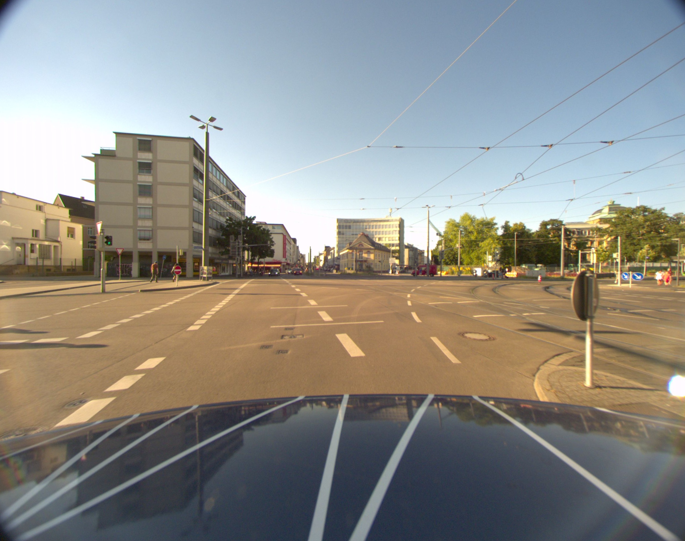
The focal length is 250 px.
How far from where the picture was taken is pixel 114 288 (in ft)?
56.1

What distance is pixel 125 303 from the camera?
11.3 m

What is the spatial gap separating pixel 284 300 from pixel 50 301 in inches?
422

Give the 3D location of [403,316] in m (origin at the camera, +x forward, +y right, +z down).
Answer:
(8.42, 2.08, 1.56)

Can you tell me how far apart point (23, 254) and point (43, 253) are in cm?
182

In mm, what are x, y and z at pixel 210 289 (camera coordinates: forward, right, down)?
(17074, -8858, 1260)

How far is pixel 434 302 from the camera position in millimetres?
11720

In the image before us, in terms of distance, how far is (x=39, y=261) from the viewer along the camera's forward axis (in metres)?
37.7

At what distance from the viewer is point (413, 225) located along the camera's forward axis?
21.0m

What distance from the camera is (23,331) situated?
6.74 meters

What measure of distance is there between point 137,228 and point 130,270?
5878 mm

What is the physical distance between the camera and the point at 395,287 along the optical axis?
20.5 metres

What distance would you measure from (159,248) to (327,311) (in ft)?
118

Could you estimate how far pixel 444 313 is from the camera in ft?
29.8

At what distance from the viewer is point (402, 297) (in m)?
13.7

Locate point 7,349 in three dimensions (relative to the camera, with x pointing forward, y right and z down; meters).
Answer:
(5.34, -6.93, 1.63)

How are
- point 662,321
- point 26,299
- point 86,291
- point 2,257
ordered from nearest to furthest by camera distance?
point 662,321 < point 26,299 < point 86,291 < point 2,257

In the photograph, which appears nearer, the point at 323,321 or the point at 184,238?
the point at 323,321

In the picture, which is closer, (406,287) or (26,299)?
(26,299)

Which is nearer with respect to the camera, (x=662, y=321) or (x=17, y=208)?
(x=662, y=321)

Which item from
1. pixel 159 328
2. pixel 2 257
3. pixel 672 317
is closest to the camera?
pixel 159 328

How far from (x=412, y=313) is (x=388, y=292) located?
7603mm

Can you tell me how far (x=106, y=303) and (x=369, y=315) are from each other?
456 inches
